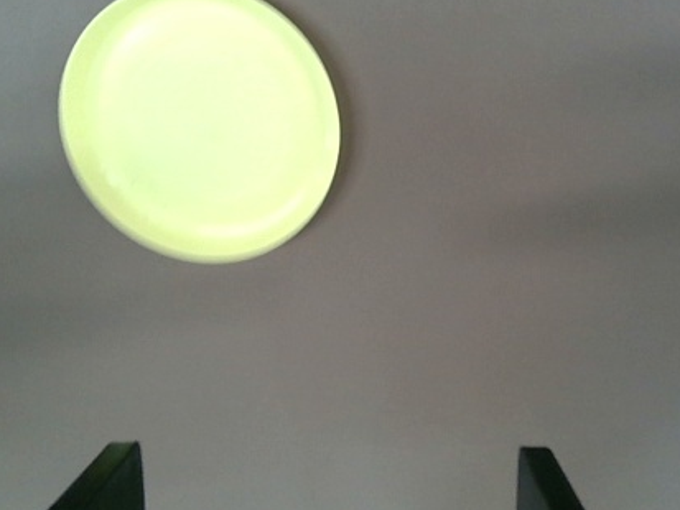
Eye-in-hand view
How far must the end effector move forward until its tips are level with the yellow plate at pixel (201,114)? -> 28.2 cm
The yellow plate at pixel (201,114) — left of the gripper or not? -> Yes
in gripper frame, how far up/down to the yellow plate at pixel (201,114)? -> Up by 10.7 cm
